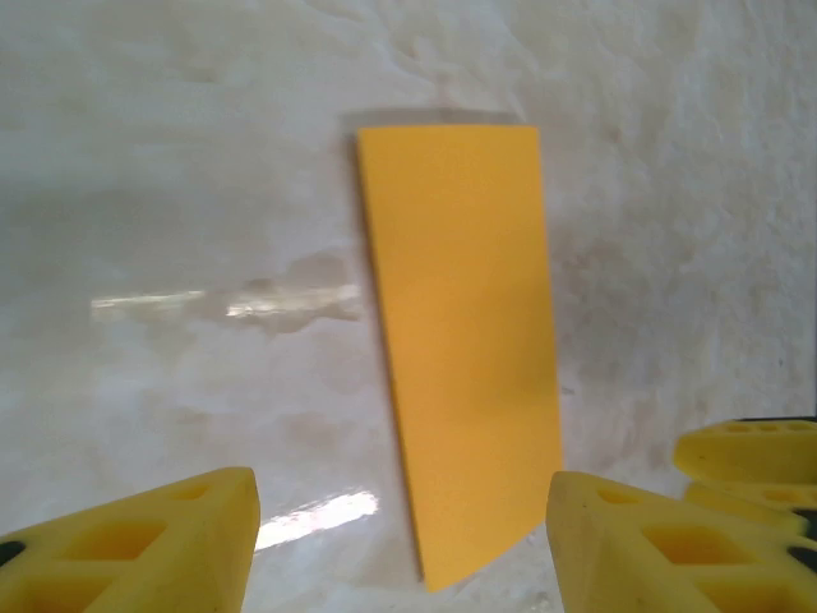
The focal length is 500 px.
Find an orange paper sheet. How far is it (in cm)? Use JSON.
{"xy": [455, 207], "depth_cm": 21.9}
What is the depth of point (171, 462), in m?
0.157
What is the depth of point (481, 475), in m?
0.237
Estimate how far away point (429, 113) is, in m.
0.211
